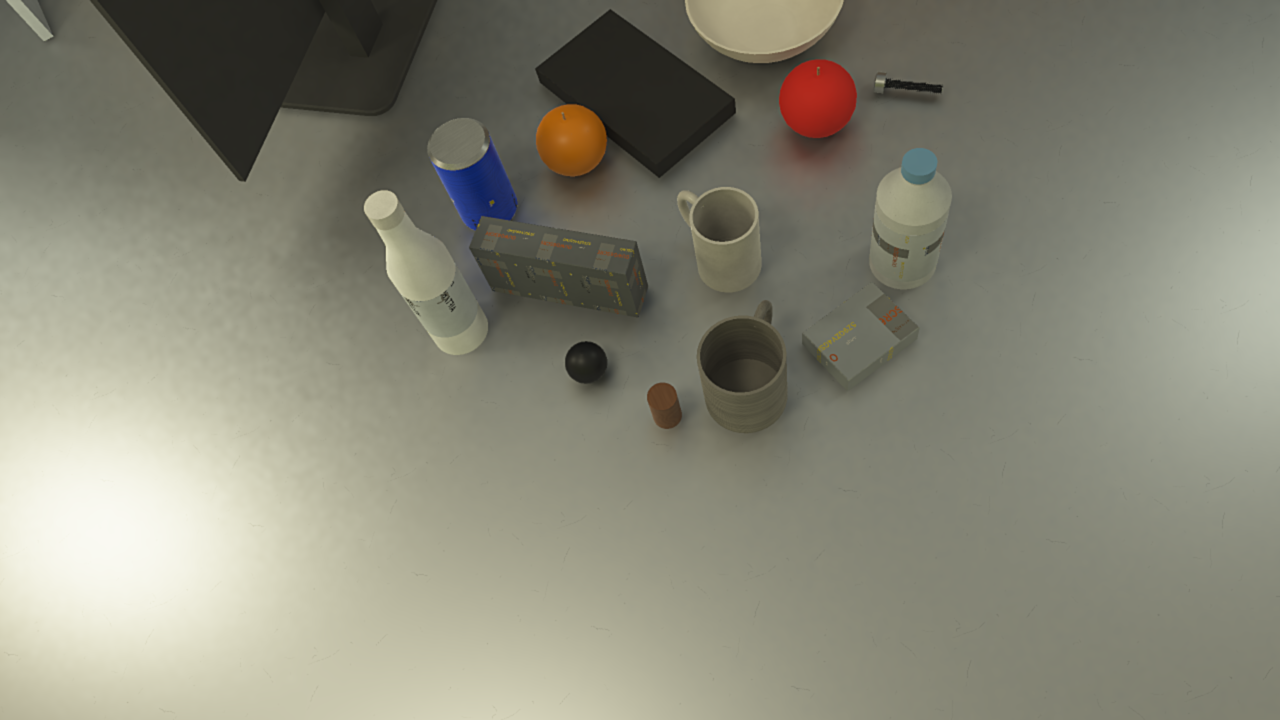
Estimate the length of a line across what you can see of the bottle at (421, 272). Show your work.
Real size: about 5.8 cm
Endpoints: (397, 289), (449, 254)
Apparent size = sqrt((449 - 397)^2 + (289 - 254)^2) = 63 px
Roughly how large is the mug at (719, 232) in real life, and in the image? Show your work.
Real size: about 10.5 cm
Endpoints: (716, 188), (725, 291)
Apparent size = sqrt((725 - 716)^2 + (291 - 188)^2) = 103 px
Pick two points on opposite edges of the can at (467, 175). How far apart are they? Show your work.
Real size: about 6.3 cm
Endpoints: (445, 187), (500, 160)
Apparent size = sqrt((500 - 445)^2 + (187 - 160)^2) = 61 px
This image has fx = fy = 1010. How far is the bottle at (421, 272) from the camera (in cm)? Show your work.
Depth = focal length * real size / apparent size = 1010 * 5.8 / 63 = 93.0 cm
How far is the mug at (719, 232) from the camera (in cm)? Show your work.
Depth = focal length * real size / apparent size = 1010 * 10.5 / 103 = 103.0 cm
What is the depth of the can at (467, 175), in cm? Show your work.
Depth = focal length * real size / apparent size = 1010 * 6.3 / 61 = 104.3 cm
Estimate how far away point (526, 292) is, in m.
1.07
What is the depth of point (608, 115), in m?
1.14
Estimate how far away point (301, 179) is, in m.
1.20
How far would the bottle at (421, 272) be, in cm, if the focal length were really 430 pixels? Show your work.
Depth = focal length * real size / apparent size = 430 * 5.8 / 63 = 39.6 cm
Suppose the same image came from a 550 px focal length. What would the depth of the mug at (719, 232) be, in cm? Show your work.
Depth = focal length * real size / apparent size = 550 * 10.5 / 103 = 56.1 cm
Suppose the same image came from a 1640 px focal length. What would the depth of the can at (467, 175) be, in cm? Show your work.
Depth = focal length * real size / apparent size = 1640 * 6.3 / 61 = 169.4 cm
